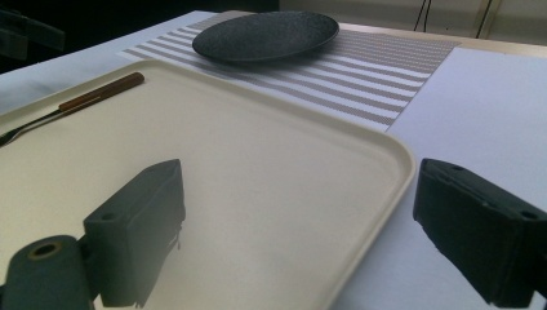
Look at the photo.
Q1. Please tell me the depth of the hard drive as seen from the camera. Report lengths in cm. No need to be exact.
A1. There isn't a hard drive in this view.

